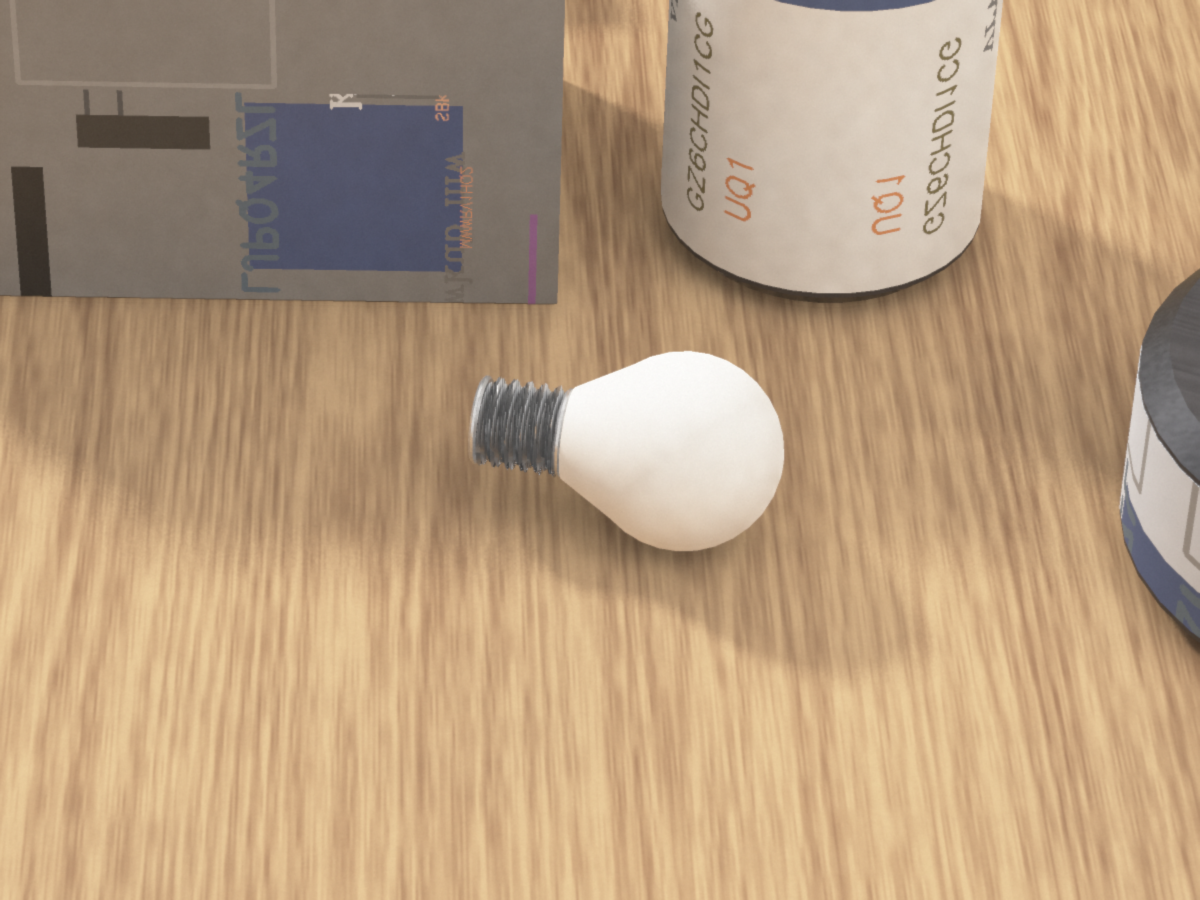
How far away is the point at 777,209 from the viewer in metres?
0.650

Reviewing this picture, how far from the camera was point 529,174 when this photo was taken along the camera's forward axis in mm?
645

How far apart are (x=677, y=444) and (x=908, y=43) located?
0.080m

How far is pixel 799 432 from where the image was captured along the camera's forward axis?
638mm

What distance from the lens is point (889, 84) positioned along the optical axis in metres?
0.634

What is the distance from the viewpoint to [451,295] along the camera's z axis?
660mm

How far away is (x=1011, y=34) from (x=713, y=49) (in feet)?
0.345

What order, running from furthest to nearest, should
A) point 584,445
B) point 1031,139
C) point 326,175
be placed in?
point 1031,139 → point 326,175 → point 584,445

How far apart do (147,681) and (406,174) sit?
0.332 ft

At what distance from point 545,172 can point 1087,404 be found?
9.3 centimetres

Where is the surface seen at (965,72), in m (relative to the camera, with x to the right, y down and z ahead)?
(0.057, -0.059, 0.642)

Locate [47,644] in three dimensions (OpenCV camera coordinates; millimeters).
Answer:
(-80, 28, 594)

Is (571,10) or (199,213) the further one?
(571,10)

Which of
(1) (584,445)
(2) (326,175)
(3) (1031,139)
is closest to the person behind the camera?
(1) (584,445)

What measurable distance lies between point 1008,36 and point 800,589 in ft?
0.519

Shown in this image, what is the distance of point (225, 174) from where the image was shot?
644mm

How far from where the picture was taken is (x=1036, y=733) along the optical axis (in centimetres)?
58.5

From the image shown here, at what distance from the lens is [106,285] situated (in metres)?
0.658

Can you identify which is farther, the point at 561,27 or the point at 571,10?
the point at 571,10

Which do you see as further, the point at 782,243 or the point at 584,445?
the point at 782,243

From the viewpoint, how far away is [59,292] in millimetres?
658

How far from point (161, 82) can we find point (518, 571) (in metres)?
0.096

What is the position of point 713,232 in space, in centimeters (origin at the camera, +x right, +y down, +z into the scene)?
(1.8, -3.5, 66.0)
